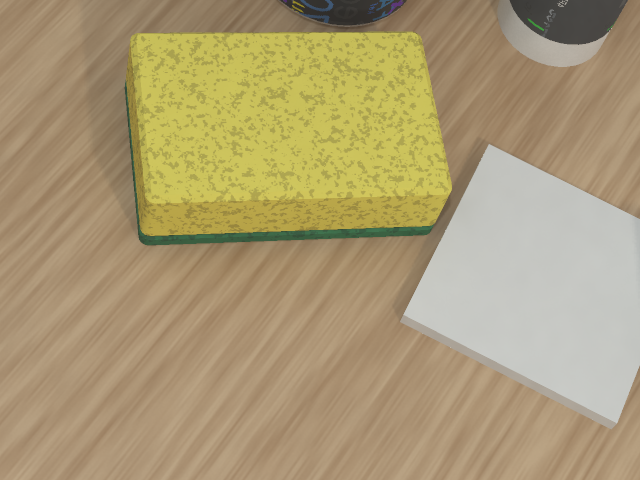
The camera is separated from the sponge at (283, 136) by 51.3 centimetres.
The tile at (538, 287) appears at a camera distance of 53.3 centimetres.
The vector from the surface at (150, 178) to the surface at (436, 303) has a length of 11.0 centimetres.
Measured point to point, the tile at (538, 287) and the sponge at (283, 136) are 10.7 centimetres apart.
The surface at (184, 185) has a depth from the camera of 49.6 centimetres.
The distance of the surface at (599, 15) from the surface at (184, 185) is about 17.8 centimetres.
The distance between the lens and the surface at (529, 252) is 54.0 centimetres.
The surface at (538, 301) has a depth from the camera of 53.0 centimetres.
